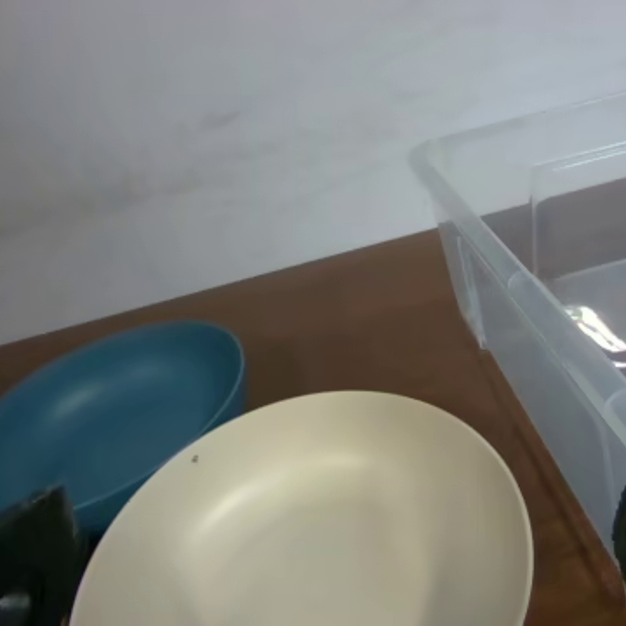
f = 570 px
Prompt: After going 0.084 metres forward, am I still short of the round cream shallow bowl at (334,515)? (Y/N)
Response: Y

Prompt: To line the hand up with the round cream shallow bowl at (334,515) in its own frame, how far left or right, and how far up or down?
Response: Left 1.0 centimetres and down 16.6 centimetres

